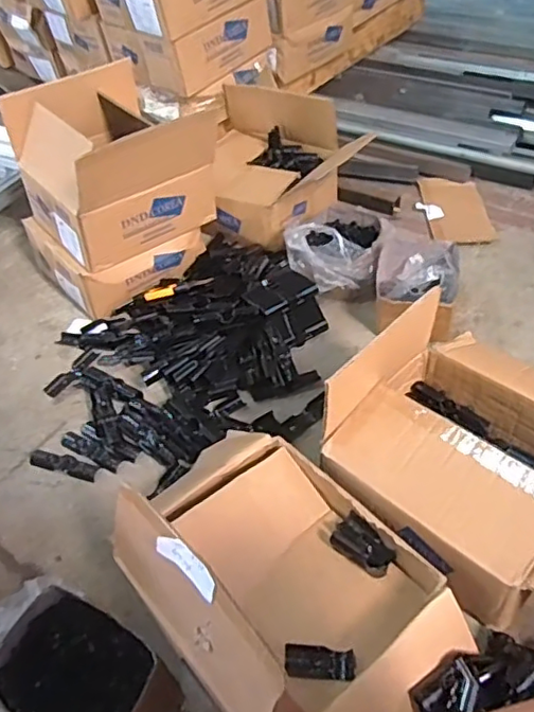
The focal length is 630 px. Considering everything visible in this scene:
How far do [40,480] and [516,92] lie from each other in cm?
159.1

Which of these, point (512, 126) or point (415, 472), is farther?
point (512, 126)

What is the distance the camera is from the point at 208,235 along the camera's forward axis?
150.4 centimetres

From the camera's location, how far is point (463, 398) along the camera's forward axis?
1026 mm

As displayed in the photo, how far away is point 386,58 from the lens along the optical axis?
2064 millimetres

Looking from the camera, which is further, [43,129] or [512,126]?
[512,126]

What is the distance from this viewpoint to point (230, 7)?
1423mm

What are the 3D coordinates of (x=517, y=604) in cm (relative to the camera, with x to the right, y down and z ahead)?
(30.8, 30.5, 77.8)

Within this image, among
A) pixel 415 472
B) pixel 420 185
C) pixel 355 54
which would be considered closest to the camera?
pixel 415 472

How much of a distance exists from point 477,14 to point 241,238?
1561mm

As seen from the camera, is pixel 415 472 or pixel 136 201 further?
pixel 136 201

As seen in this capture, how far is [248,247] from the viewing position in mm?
1420

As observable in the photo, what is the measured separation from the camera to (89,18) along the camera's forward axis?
1504 mm

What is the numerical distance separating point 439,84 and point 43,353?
137.3 centimetres

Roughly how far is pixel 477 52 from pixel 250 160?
1.170 metres

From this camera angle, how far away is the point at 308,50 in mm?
1705

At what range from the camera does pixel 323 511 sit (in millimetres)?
890

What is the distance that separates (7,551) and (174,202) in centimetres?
71.6

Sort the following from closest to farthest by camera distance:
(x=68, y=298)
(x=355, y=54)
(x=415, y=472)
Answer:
(x=415, y=472)
(x=68, y=298)
(x=355, y=54)

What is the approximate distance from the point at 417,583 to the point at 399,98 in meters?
1.453

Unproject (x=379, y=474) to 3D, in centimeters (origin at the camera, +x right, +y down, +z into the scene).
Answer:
(15.3, 16.0, 85.3)

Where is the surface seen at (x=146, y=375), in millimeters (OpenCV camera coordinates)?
(-221, 36, 1156)

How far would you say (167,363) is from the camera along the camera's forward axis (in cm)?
115.4
